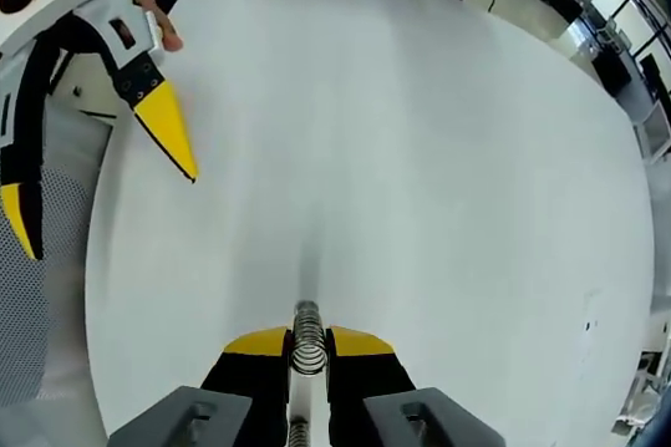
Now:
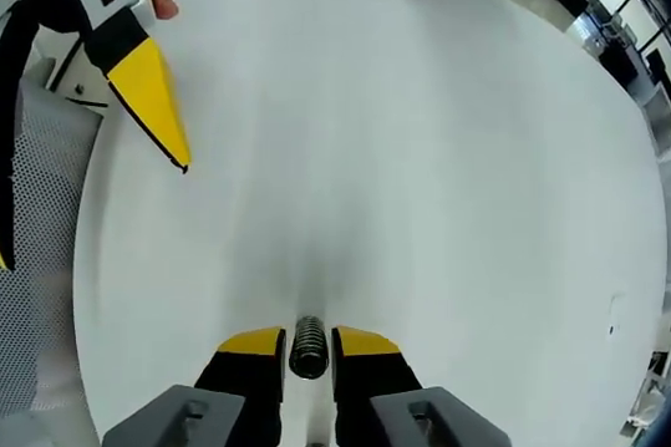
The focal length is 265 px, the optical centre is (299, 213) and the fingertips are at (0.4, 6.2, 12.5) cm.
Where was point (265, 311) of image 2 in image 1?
[265, 308]
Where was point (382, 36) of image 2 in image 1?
[367, 56]
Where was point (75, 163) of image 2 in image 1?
[88, 169]
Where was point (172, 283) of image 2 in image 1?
[179, 279]
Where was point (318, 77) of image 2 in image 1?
[306, 96]
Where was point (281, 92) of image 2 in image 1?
[275, 111]
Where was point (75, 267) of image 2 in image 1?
[87, 263]
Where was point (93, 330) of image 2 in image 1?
[104, 322]
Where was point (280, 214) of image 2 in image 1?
[276, 221]
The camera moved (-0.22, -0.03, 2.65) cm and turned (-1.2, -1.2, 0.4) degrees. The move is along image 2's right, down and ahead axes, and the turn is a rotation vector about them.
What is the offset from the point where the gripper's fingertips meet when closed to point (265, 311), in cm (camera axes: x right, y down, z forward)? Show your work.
Same point in image 1: (265, 308)
Lens distortion: small
Without the rotation = (265, 308) rotated by (1.2, 1.2, -0.4) degrees = (271, 302)
Parallax in y = 302 - 311 = -9 px, too small to triangulate
Depth by eye ~ 14.6 cm
Right of the camera ~ -2.0 cm
Down from the camera ~ 5.7 cm
From the fingertips = (right, down, depth) - fingertips = (-2.0, 5.7, 14.6) - (0.4, 6.2, 12.5) = (-2.4, -0.5, 2.1) cm
Between the fingers? no
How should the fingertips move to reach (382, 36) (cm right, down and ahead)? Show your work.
Same point in image 1: (367, 56)
Lens distortion: too large to triangulate
Depth by eye ~ 18.3 cm
Right of the camera ~ 7.2 cm
Down from the camera ~ -15.2 cm
From the fingertips = (right, down, depth) - fingertips = (7.2, -15.2, 18.3) - (0.4, 6.2, 12.5) = (6.8, -21.4, 5.8) cm
Between the fingers? no
